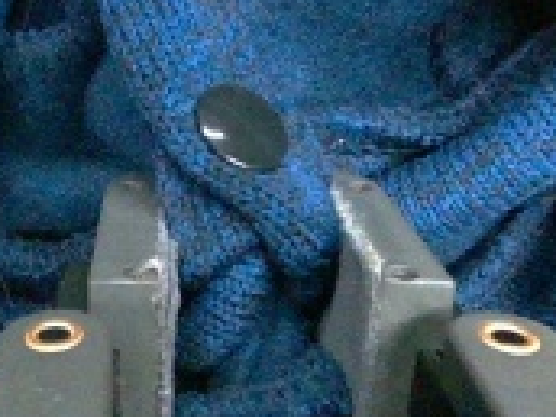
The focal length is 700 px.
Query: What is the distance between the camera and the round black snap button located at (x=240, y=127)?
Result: about 0.092 meters
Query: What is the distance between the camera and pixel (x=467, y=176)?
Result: about 0.104 meters
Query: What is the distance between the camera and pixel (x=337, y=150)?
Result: about 0.108 meters
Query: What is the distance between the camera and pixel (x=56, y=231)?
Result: about 0.107 meters
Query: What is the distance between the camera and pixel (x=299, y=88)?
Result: about 0.103 meters
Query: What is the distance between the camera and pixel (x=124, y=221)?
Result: about 0.087 meters
